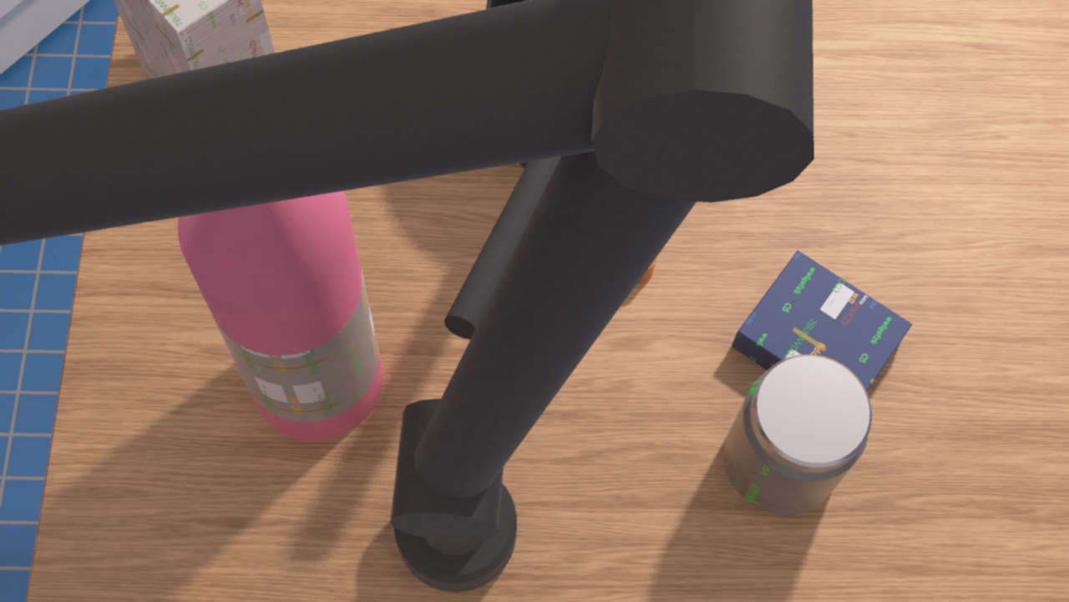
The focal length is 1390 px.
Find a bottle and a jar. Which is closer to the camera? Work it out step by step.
Bottle: at (291, 309), depth ≈ 72.1 cm
Jar: at (797, 434), depth ≈ 81.5 cm
Comparison: 72.1 < 81.5
Answer: bottle
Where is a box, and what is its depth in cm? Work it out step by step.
Position in the image: (820, 322)
Edge pixels: (763, 297), (879, 372)
Size in pixels = sqrt((879 - 763)^2 + (372 - 297)^2) = 138 px
Actual size ≈ 9.0 cm
Distance = focal length * actual size / size in pixels = 1390 * 9.0 / 138 = 90.7 cm
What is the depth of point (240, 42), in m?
0.90
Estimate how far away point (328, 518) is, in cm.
89.5
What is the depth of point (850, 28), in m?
1.05
